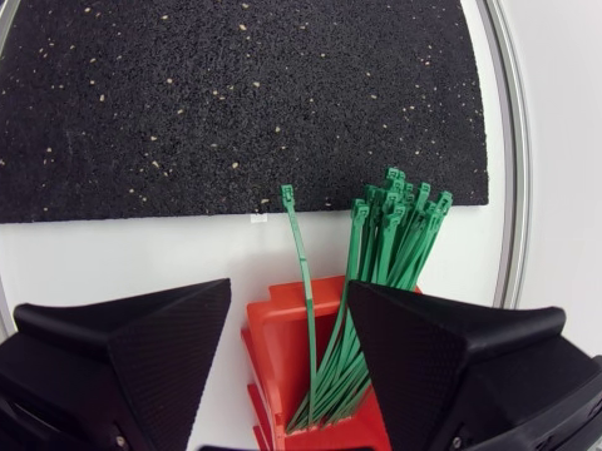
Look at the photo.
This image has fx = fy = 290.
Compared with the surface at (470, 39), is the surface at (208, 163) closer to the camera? Yes.
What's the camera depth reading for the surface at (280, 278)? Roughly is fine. 258 millimeters.
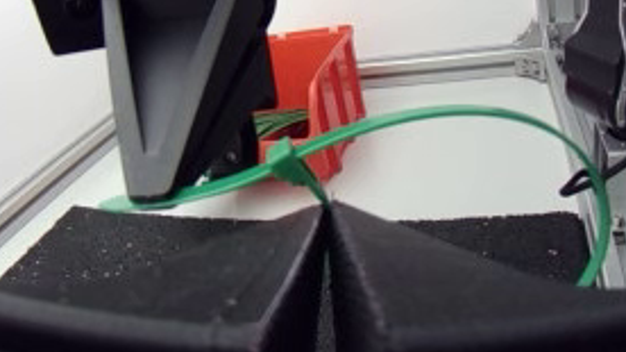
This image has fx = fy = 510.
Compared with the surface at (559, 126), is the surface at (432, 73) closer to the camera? No.
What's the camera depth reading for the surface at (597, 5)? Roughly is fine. 303 millimeters.
